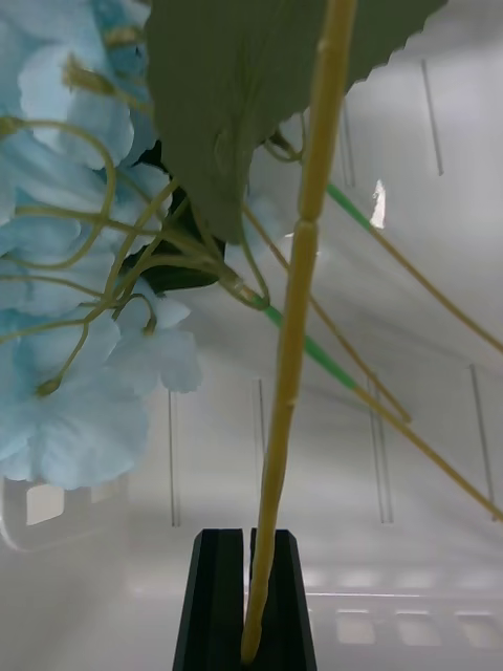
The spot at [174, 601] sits 197mm from the camera.
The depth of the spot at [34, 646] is 158mm.
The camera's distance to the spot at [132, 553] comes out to 217mm.
